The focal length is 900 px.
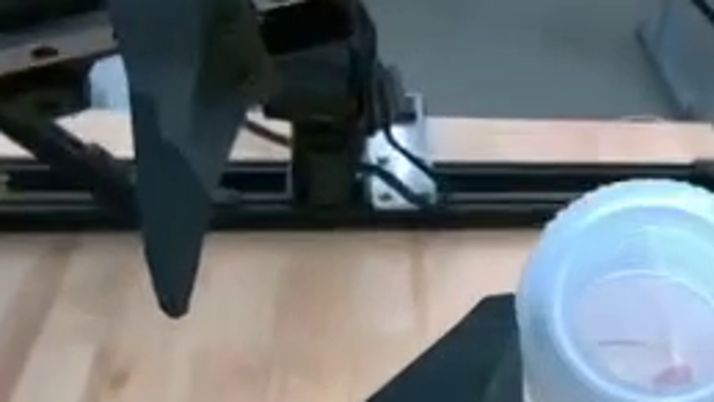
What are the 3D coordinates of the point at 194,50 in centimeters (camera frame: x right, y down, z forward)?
(-3.7, -3.6, 22.5)

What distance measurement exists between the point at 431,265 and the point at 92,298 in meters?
0.23

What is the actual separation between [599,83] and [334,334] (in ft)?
8.00

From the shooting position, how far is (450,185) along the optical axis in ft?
2.40

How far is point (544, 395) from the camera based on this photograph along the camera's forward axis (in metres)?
0.10

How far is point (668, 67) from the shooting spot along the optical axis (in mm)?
2871

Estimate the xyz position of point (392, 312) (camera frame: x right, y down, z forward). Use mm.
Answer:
(27, 76, 626)

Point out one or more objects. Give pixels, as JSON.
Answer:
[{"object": "clear bottle", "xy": [654, 351]}]

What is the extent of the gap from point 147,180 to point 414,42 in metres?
2.94

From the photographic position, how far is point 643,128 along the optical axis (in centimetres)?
84.5

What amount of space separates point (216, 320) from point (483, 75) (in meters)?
2.38

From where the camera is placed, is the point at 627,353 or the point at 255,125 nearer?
the point at 627,353

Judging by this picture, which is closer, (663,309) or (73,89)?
(663,309)

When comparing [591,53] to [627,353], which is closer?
[627,353]

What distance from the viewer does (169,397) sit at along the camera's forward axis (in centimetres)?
56.2

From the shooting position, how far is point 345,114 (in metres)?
0.65

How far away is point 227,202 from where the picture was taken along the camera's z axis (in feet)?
2.30

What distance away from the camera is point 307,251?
26.92 inches
